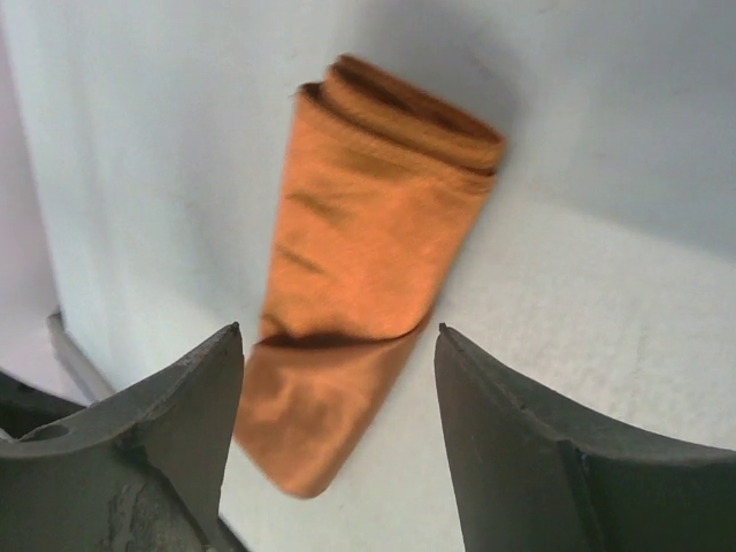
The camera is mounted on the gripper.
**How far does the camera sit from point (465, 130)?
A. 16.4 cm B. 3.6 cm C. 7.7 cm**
A

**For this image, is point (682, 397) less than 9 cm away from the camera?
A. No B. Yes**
A

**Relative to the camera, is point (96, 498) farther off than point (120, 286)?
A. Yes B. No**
B

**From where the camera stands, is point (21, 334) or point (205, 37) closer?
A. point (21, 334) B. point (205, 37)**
B

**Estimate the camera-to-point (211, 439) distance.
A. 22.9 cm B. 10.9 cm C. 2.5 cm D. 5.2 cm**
B

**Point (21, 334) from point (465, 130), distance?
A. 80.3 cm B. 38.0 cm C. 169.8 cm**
A

